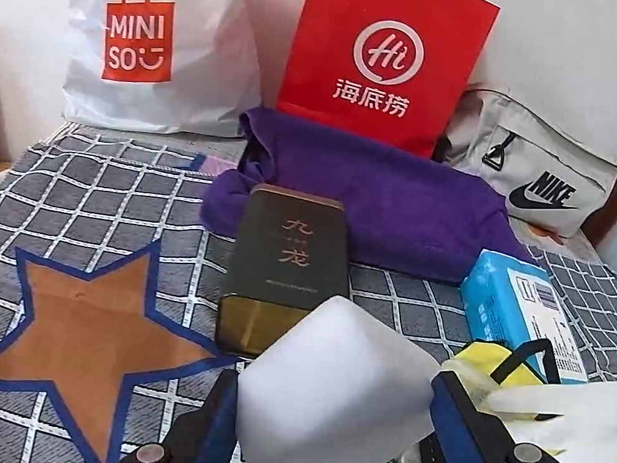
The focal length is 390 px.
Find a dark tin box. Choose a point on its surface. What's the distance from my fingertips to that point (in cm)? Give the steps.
Where the fingertips would meet: pixel (337, 380), depth ≈ 13.1 cm
Dark tin box: pixel (280, 263), depth ≈ 23.8 cm
Ahead = object depth − fingertip depth = 23.8 − 13.1 = 10.7 cm
Right of the fingertips ≈ -3.5 cm
Down from the fingertips ≈ -4.5 cm
Total distance = √(ahead² + right² + down²) = √(10.7² + (-3.5)² + (-4.5)²) = 12.1 cm
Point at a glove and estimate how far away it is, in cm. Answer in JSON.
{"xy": [581, 421], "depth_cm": 16.9}
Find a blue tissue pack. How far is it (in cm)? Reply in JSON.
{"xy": [525, 308], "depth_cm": 30.1}
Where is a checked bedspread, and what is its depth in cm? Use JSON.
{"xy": [30, 440], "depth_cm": 15.6}
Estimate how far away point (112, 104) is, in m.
0.352
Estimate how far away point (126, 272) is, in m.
0.263
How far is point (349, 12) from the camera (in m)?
0.366
